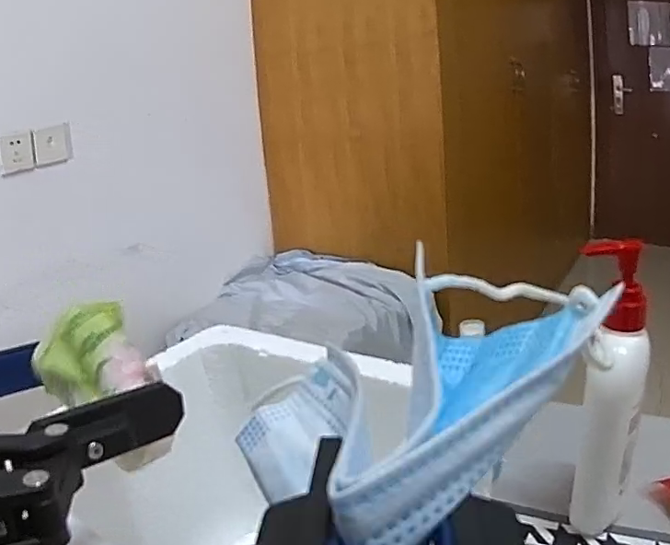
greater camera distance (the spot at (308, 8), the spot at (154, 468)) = The spot at (308, 8)
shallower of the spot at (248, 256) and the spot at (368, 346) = The spot at (368, 346)
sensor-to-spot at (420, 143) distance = 5ft
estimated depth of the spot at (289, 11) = 5ft
